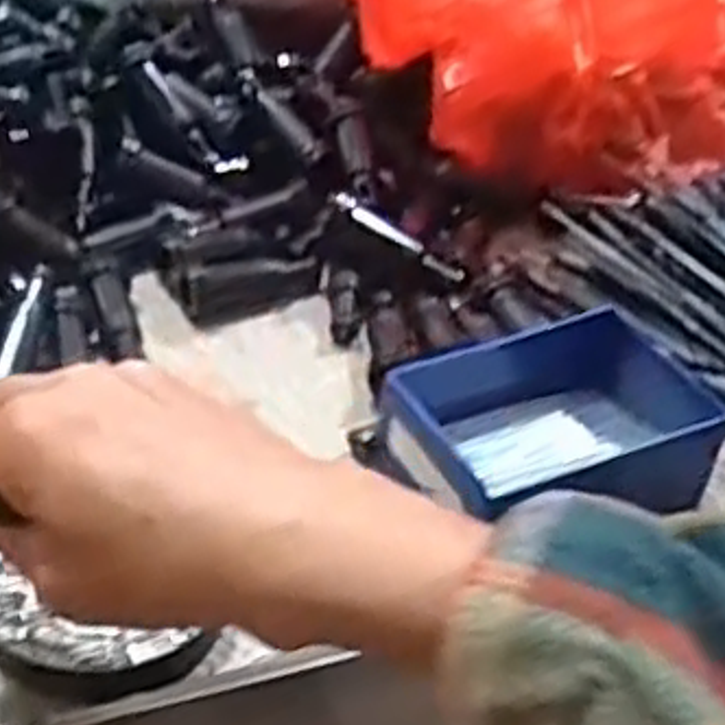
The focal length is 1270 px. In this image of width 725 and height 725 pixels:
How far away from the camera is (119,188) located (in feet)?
1.980

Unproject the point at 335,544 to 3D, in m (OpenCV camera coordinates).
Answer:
(-0.007, 0.043, 0.296)

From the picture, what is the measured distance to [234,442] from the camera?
0.322m

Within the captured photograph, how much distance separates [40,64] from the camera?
0.594 m

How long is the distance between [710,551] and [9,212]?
37.1 cm

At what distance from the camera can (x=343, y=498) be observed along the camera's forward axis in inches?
12.18

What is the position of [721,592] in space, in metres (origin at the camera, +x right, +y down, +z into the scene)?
(0.080, 0.052, 0.281)

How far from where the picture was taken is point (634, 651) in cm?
27.5

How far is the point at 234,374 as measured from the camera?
1.796 ft

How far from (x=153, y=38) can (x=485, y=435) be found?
28.7cm

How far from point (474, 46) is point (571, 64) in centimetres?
5.3

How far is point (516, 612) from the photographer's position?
11.10 inches

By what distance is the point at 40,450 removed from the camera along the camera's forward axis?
1.025 ft

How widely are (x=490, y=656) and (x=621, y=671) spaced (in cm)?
2.9

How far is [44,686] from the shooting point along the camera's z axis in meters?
0.406

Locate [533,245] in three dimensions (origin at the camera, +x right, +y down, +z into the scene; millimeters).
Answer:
(84, -56, 636)

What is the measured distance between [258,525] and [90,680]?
0.463 feet

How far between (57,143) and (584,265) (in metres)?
0.253
